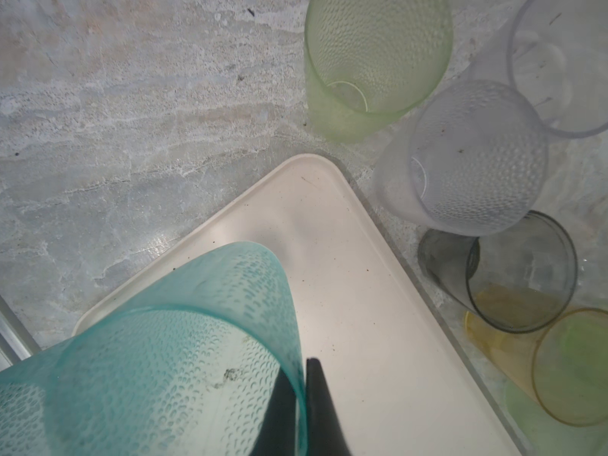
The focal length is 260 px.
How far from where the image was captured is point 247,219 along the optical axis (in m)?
0.225

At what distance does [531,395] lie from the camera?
6.74 inches

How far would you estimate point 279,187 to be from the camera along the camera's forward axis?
0.225m

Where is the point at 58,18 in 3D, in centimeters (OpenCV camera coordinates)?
(-20.6, -16.6, 21.1)

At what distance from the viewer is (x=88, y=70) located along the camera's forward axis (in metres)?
0.214

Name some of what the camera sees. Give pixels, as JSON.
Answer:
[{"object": "tilted teal tumbler", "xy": [190, 335]}]

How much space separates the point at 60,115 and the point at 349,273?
0.918ft

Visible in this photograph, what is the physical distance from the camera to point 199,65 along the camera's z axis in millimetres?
219

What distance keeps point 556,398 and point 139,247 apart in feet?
1.075

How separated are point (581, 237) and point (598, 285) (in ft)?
0.155

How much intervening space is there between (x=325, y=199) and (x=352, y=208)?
0.083 feet

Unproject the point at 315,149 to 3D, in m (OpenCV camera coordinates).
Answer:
(0.009, -0.065, 0.228)

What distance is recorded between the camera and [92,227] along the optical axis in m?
0.221

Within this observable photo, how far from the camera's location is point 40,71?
0.212 m

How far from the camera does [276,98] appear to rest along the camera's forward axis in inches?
8.84
